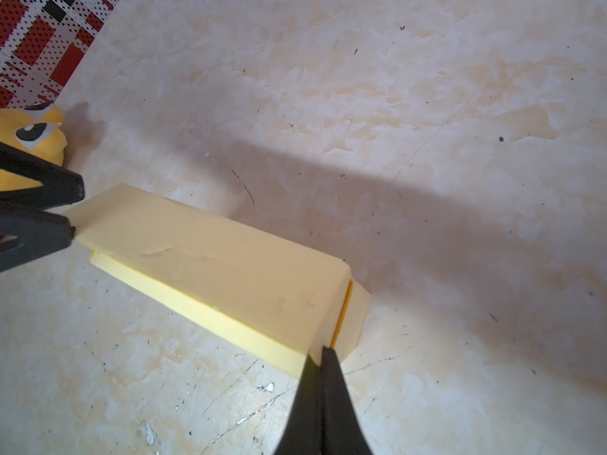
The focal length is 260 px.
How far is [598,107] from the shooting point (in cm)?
17.5

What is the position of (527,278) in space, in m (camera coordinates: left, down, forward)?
(-0.152, 0.032, 0.166)

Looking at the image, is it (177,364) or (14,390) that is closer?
(177,364)

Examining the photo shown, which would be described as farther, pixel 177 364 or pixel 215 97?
pixel 215 97

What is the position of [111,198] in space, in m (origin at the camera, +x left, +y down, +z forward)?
(0.109, -0.015, 0.151)

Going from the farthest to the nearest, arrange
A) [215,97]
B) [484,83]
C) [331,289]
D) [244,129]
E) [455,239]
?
[215,97], [244,129], [484,83], [455,239], [331,289]

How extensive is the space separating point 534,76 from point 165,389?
1.302ft

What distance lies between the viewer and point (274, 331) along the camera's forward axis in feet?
0.295

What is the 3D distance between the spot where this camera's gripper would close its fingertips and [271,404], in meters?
0.134

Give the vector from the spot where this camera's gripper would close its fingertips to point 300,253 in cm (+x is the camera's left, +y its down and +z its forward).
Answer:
(0.6, -3.9, 1.7)

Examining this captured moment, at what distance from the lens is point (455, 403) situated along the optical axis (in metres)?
0.164

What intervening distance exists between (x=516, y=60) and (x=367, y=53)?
12.7cm

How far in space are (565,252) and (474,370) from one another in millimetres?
96

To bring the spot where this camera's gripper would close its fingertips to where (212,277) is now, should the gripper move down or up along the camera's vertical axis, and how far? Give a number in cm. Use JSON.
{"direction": "up", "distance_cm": 3.0}

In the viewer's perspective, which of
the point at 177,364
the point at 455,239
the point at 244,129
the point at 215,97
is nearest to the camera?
the point at 455,239

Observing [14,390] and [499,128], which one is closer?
[499,128]

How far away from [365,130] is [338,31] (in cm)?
12.1

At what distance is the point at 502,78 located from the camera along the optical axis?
202mm

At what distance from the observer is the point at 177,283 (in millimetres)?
107

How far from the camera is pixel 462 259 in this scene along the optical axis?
0.181 meters

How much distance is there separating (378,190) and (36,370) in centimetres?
39.4

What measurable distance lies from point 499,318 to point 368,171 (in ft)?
0.454

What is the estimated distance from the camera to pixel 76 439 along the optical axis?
0.251m

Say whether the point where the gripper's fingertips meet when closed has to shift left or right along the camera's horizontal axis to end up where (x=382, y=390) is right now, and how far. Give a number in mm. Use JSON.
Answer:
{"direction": "right", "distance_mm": 51}

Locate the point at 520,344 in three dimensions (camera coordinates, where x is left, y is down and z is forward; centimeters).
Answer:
(-14.1, 7.1, 15.9)

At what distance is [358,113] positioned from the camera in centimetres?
23.7

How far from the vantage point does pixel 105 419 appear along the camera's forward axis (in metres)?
0.246
